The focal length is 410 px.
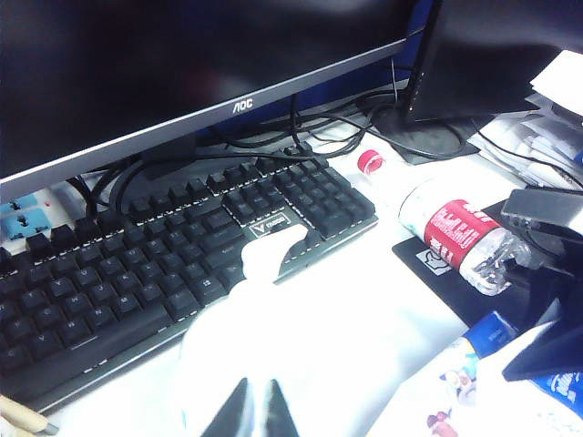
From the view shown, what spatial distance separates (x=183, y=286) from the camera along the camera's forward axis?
339mm

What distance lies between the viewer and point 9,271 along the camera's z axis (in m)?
0.323

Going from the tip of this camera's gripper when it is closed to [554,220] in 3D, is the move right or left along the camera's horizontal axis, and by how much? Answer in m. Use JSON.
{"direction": "right", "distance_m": 0.170}

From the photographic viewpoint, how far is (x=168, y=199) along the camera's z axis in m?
0.393

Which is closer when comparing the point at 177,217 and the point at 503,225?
the point at 177,217

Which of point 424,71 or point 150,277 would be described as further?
point 424,71

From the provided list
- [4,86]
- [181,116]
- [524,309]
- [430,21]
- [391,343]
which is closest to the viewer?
[4,86]

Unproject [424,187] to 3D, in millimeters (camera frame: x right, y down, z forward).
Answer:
(138, -36, 459)

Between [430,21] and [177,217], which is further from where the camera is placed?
[430,21]

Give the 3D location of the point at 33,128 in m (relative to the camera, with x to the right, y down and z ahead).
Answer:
(-0.157, -0.053, 0.245)

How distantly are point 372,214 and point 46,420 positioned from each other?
32.8 centimetres

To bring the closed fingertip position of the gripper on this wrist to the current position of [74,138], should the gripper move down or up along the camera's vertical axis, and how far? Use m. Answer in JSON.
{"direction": "up", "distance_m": 0.090}

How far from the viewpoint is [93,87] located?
26.0 cm

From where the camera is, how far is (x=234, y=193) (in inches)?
16.37

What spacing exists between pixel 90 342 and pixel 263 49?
271 mm

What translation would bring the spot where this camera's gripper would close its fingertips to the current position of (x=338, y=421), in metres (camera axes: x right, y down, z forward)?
(0.039, 0.115, 0.218)

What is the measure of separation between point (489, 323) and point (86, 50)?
1.126 ft

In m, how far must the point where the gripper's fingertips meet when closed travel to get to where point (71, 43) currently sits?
0.233

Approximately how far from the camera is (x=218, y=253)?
1.193ft

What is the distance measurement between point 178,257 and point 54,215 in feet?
0.448

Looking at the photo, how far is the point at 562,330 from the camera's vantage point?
278mm

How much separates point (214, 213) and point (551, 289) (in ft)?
0.950

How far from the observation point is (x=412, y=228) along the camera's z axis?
0.465 m

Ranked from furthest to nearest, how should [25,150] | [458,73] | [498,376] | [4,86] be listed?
[458,73]
[498,376]
[25,150]
[4,86]

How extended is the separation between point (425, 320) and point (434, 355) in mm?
36

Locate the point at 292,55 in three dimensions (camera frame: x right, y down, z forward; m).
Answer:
(-0.006, -0.156, 0.393)

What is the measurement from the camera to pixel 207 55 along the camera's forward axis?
317mm
